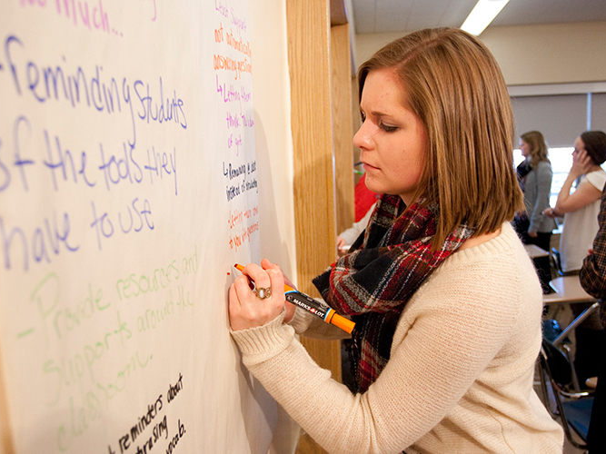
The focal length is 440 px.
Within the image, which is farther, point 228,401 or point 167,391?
point 228,401

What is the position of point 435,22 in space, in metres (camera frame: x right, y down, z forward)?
(1.50, -2.32, 4.93)

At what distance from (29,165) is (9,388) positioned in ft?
0.40

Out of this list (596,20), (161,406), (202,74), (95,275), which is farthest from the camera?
(596,20)

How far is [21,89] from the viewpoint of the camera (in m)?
0.24

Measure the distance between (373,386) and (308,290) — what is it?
682 mm

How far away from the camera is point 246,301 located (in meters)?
0.65

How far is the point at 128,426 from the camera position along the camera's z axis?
0.36 metres

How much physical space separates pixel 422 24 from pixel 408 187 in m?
5.03

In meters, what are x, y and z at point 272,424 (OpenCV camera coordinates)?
(-0.07, 0.42, 0.93)

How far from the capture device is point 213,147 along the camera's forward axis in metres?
0.59

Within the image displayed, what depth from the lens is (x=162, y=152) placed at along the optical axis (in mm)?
421

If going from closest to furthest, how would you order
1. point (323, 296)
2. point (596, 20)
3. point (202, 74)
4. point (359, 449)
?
point (202, 74)
point (359, 449)
point (323, 296)
point (596, 20)

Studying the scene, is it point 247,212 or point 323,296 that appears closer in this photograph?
point 247,212

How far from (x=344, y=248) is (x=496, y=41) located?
14.9 feet

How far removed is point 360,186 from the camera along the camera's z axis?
9.74 ft

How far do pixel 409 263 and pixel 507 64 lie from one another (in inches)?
221

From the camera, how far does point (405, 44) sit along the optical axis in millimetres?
781

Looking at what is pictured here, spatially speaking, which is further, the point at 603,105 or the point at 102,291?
the point at 603,105

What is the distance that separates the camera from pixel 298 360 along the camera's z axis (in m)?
0.71

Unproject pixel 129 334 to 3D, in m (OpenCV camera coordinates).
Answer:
(-0.14, 0.09, 0.36)

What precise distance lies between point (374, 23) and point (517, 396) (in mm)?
4918

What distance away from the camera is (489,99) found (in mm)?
735
